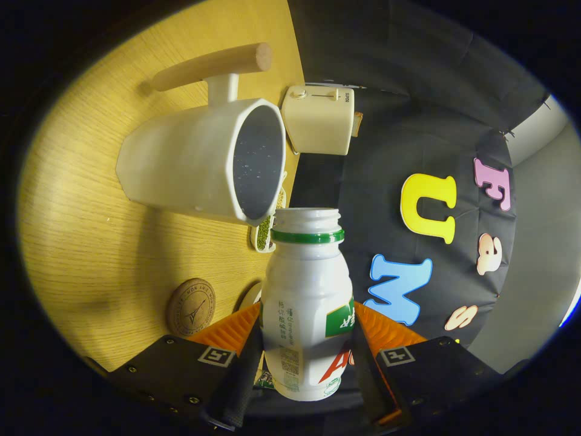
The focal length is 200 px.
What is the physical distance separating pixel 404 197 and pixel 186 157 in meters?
0.71

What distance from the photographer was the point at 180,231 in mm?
183

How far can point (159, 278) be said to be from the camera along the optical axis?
0.492 feet

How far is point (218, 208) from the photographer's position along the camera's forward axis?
7.6 centimetres

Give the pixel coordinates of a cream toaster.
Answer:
[319, 118]

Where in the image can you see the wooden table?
[94,242]

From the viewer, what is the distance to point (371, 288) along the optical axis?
61.8cm

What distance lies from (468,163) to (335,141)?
0.68 metres

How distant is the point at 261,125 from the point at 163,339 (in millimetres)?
141

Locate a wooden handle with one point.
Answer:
[213,66]

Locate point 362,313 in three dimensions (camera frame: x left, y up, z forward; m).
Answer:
(-0.045, -0.071, 0.108)

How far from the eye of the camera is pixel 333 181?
67.5 centimetres

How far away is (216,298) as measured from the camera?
0.801 ft

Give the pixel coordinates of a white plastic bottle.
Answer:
(307, 297)

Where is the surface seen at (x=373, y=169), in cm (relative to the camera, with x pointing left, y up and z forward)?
(-29.3, 20.2, 65.1)

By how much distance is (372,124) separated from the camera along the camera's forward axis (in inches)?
25.98

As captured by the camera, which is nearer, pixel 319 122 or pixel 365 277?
pixel 319 122

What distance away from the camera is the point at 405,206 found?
619mm

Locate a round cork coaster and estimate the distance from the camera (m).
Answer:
(190, 307), 0.176 m

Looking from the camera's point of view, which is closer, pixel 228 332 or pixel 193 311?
pixel 228 332

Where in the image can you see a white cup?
(201, 161)

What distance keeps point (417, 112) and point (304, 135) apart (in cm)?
64.3
